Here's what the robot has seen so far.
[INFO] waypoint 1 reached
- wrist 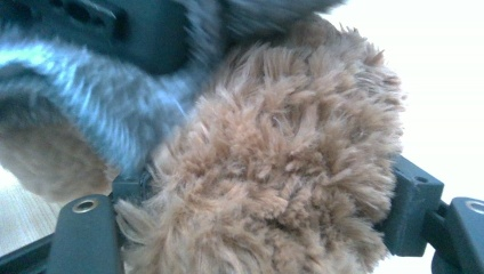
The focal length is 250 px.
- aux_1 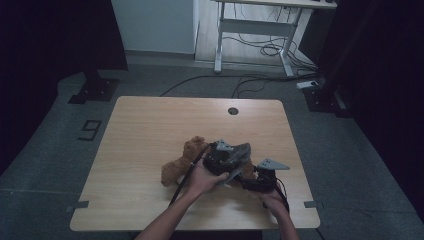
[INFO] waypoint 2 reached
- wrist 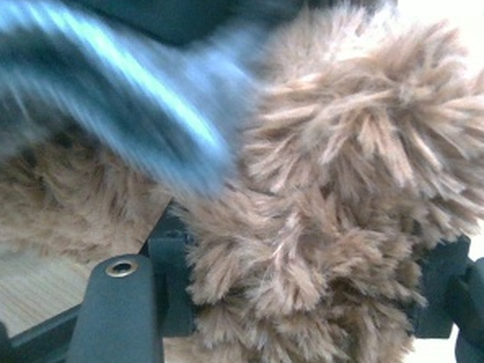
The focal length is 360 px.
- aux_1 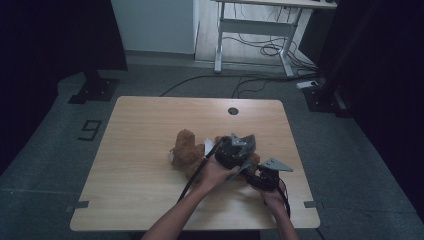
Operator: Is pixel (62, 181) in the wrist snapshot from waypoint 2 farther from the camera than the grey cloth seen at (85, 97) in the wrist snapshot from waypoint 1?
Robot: Yes
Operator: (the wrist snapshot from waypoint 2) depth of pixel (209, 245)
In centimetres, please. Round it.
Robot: 7
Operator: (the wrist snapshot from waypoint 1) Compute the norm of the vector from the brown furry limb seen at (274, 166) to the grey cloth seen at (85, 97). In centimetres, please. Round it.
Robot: 6
